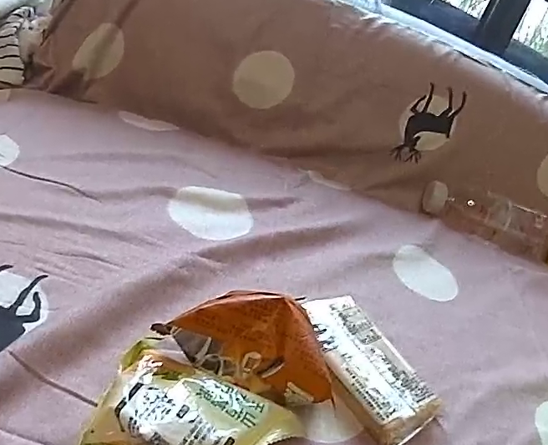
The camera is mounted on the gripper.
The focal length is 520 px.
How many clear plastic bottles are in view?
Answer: one
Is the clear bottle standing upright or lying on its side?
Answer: lying on its side
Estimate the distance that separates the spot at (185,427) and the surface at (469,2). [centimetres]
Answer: 132.6
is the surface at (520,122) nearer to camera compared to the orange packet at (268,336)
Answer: No.
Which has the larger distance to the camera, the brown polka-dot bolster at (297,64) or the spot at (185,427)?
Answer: brown polka-dot bolster
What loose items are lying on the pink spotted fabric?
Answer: an orange packet, a yellow packet, a whitish packet and a clear bottle
